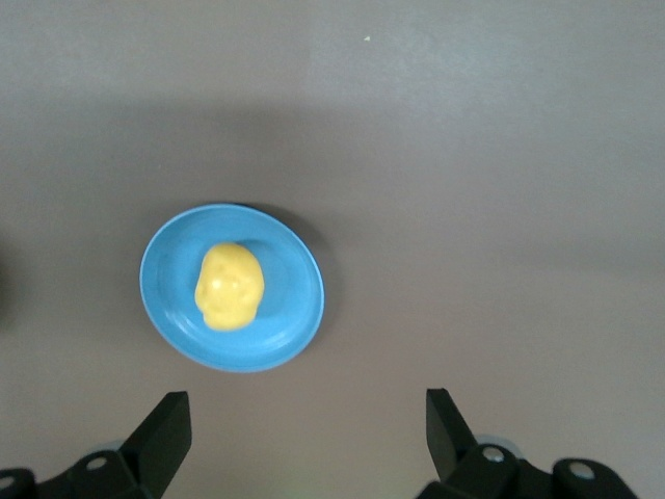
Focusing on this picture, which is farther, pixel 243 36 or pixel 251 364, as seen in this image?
pixel 251 364

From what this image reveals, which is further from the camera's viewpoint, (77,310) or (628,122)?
(77,310)

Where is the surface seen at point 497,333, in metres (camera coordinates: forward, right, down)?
(0.455, 0.184, 0.093)

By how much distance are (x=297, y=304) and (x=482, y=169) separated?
23.5 centimetres

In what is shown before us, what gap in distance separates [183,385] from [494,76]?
48.7 cm

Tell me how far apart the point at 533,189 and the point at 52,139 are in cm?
48.4

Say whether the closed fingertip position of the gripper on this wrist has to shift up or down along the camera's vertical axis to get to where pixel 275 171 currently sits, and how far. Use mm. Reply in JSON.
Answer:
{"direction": "up", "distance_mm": 140}

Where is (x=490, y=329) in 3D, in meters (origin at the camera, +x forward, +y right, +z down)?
(0.453, 0.176, 0.088)

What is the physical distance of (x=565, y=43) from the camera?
0.351 m

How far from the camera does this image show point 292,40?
0.360 metres

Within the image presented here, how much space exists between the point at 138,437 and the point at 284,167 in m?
0.316

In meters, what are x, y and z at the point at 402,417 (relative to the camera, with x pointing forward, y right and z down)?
(0.503, 0.085, 0.209)

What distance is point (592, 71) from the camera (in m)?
0.358

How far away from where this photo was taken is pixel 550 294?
43.6 cm

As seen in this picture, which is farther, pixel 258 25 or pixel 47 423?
pixel 47 423

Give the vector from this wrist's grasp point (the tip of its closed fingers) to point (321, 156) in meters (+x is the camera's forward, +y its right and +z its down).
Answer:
(0.231, -0.002, -0.153)

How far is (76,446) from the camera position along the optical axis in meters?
0.546

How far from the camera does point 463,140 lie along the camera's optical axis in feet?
1.260

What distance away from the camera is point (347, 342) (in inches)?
18.43

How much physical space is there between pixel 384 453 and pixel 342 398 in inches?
4.10

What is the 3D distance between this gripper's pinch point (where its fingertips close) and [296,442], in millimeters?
410

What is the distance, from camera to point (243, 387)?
1.633ft

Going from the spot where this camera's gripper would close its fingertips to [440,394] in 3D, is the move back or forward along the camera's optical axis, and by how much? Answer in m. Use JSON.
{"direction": "back", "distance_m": 0.023}

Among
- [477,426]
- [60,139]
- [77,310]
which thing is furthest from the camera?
[477,426]

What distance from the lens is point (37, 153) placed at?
0.407 meters

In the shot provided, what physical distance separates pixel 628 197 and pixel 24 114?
1.979 ft

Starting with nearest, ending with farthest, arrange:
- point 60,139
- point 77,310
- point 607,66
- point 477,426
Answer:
point 607,66 → point 60,139 → point 77,310 → point 477,426
